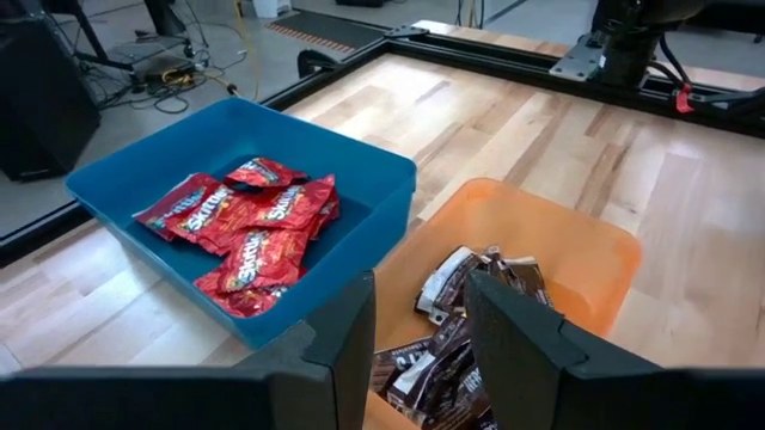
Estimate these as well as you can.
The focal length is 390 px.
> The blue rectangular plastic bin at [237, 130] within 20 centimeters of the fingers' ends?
no
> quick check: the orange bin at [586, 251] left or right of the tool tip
right
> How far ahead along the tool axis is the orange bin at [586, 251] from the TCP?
157 millimeters
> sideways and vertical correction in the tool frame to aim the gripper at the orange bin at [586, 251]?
right 134 millimeters, down 62 millimeters
